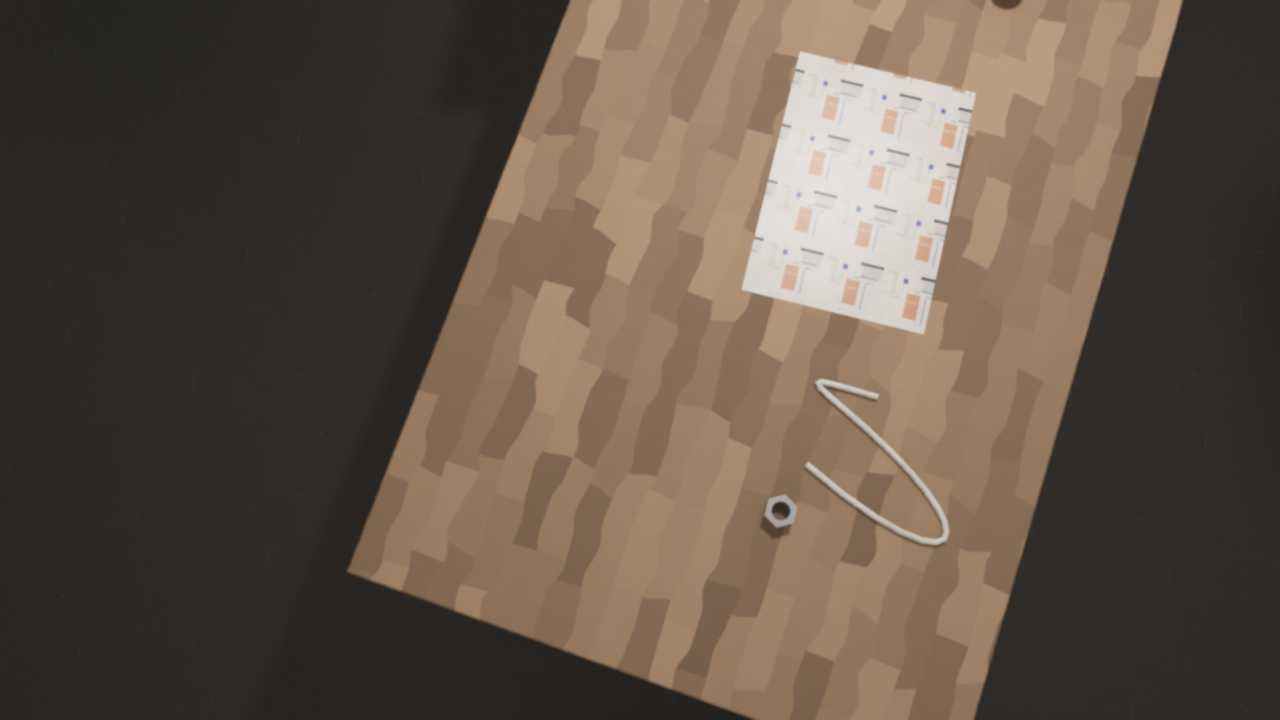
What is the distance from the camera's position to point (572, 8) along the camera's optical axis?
153.7 centimetres

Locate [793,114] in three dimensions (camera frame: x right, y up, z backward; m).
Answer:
(0.178, 0.285, -1.510)

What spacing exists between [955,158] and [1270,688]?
1090 mm

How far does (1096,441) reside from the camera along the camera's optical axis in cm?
208.8

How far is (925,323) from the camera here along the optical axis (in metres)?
1.461

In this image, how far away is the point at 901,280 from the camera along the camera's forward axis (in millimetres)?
1471

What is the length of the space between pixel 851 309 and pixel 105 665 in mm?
1317

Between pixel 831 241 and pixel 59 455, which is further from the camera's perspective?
pixel 59 455

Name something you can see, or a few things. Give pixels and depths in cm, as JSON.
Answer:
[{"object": "nut", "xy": [769, 511], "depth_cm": 140.3}]

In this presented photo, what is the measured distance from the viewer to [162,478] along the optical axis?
207.7 cm

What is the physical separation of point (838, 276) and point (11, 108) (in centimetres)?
151.7

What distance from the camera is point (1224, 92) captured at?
220.5 cm

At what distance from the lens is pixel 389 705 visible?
2008 millimetres

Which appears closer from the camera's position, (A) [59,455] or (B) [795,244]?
(B) [795,244]

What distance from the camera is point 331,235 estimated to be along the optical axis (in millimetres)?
2156

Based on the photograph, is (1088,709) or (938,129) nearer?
(938,129)

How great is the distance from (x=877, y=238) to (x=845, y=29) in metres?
0.258

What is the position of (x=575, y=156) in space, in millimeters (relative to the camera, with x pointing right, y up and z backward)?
(-74, 235, -1501)
